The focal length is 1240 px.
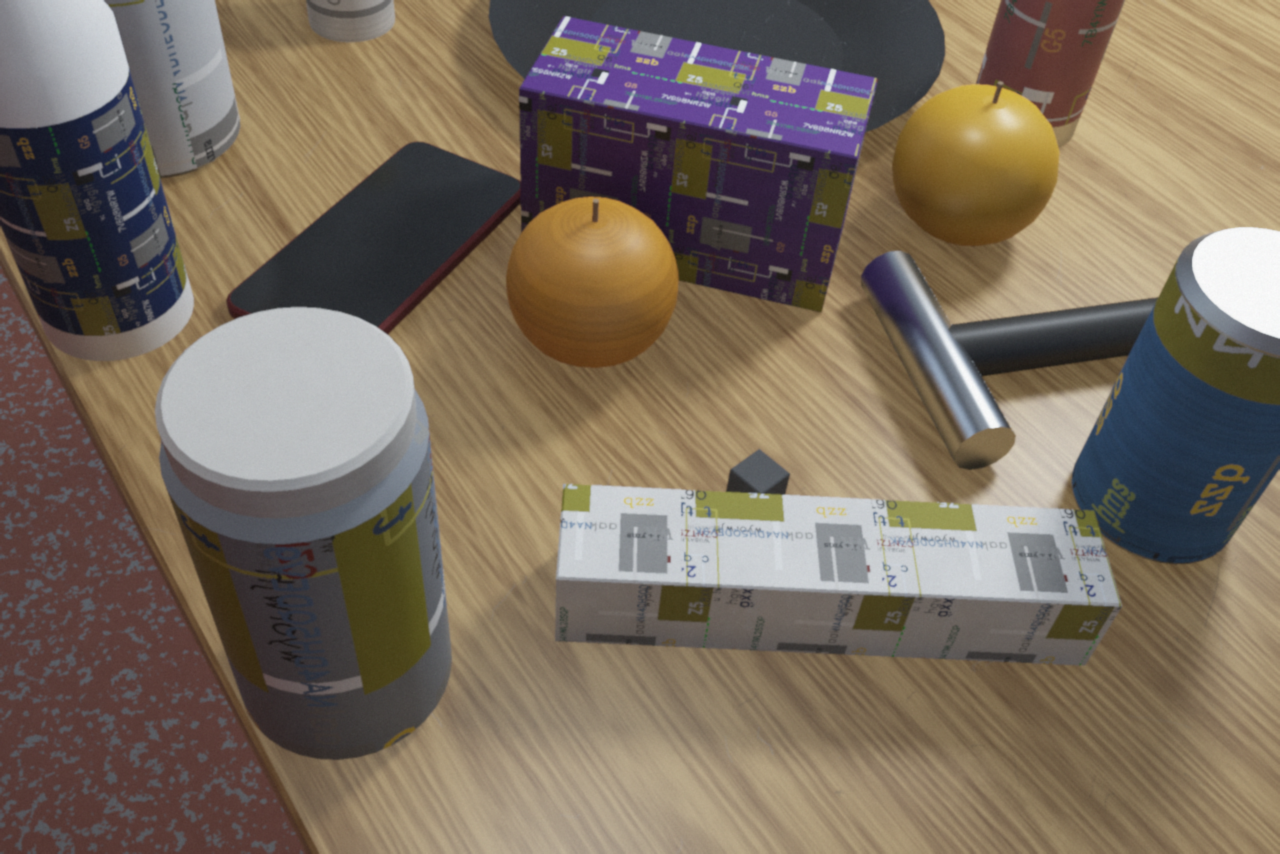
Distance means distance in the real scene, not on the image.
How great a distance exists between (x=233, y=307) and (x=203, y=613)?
155mm

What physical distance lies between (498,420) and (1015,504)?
217mm

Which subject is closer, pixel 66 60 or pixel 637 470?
pixel 66 60

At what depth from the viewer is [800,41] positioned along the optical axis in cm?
72.7

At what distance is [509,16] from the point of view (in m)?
0.698

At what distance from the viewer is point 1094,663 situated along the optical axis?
18.05 inches

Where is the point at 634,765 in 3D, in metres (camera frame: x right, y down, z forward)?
(-0.002, 0.115, 0.420)

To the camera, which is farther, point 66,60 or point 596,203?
point 596,203

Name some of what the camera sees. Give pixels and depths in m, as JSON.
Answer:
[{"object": "can", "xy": [1192, 407], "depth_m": 0.431}]

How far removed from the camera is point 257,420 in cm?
32.0

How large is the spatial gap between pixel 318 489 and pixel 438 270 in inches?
10.72

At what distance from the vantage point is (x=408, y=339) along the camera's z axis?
21.63 inches

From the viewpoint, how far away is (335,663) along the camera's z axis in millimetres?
365

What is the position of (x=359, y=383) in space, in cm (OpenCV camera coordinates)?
(-7.5, -1.2, 33.1)

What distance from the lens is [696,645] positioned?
451mm

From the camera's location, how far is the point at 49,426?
4.567ft

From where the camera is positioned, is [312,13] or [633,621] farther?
[312,13]

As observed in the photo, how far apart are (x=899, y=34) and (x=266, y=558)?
1.754ft
